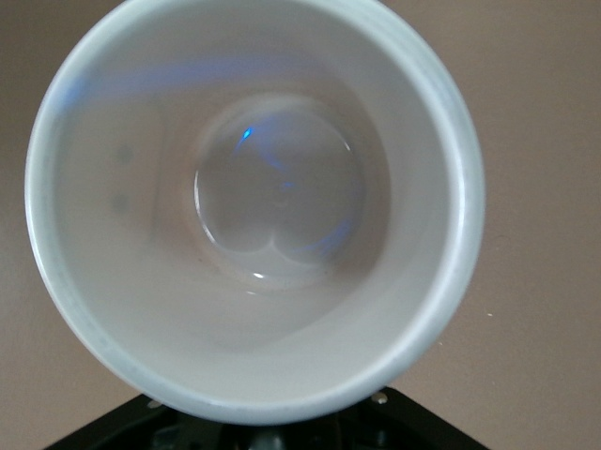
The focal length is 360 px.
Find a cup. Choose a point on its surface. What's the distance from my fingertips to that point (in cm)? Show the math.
Where the fingertips would meet: at (278, 358), depth ≈ 16.4 cm
Cup: at (255, 183), depth ≈ 16.1 cm
Forward = object depth - fingertip depth = 16.1 - 16.4 = -0.3 cm
Right of the fingertips ≈ -1.0 cm
Down from the fingertips ≈ -7.9 cm
Total distance = sqrt(forward^2 + right^2 + down^2) = sqrt((-0.3)^2 + (-1.0)^2 + (-7.9)^2) = 8.0 cm
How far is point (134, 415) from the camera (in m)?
0.10
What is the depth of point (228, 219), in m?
0.16
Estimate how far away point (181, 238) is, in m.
0.14
